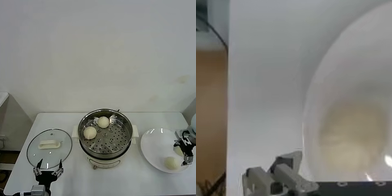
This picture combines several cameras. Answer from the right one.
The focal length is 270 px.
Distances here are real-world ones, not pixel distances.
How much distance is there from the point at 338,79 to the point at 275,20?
10.5 centimetres

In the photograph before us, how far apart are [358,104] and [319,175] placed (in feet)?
0.325

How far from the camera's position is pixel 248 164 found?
354mm

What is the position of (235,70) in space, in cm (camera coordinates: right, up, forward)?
(-6.9, 3.4, 34.6)

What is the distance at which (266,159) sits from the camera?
1.144ft

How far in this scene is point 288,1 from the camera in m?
0.325

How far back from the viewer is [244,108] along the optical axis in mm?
348

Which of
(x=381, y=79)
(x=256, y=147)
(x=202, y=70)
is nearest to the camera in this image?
(x=381, y=79)

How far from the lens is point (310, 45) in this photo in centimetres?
32.4

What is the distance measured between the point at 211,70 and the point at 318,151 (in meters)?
0.901

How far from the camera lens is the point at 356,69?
305 millimetres

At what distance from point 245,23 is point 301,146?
166 mm

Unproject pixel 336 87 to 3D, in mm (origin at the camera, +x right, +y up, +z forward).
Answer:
(50, 13, 310)

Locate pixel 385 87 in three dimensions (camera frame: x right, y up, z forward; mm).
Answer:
(109, 12, 304)

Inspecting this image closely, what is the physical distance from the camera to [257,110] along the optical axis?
34.5cm

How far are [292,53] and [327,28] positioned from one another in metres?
0.053

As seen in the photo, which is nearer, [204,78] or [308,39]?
[308,39]

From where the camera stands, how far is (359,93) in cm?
31.0

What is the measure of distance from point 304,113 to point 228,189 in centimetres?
14.7

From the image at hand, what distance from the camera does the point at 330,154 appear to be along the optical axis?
32.3cm

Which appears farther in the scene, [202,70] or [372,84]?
[202,70]

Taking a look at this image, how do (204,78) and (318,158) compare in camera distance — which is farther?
(204,78)

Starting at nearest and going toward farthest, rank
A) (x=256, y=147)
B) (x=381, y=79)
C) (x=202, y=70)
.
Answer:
(x=381, y=79)
(x=256, y=147)
(x=202, y=70)
